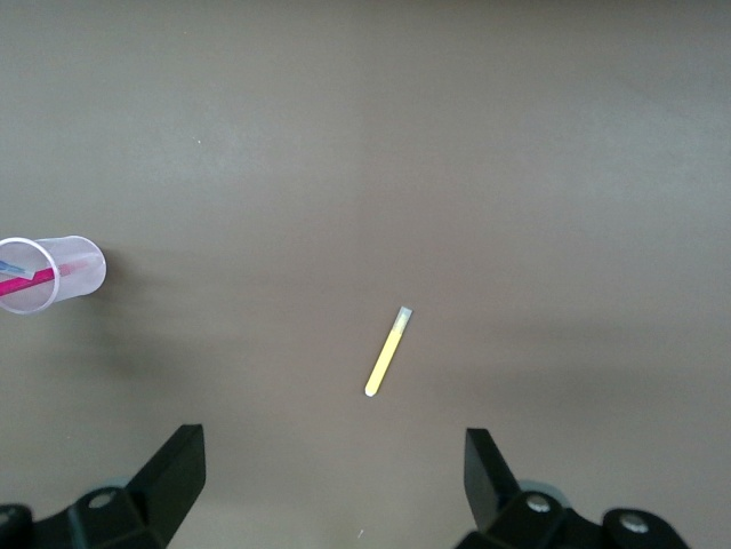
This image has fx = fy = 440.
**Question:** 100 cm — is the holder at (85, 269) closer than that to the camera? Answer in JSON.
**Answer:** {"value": true}

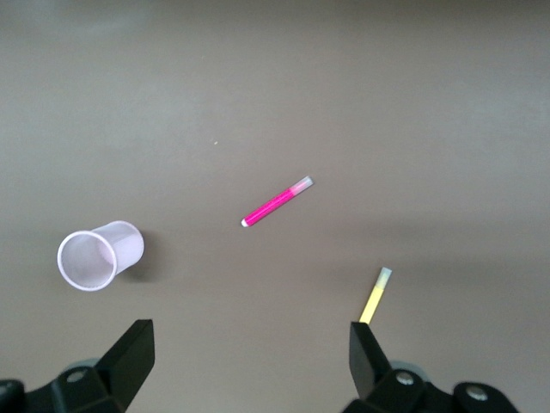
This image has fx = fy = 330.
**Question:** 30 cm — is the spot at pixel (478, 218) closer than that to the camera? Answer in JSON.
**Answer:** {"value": false}

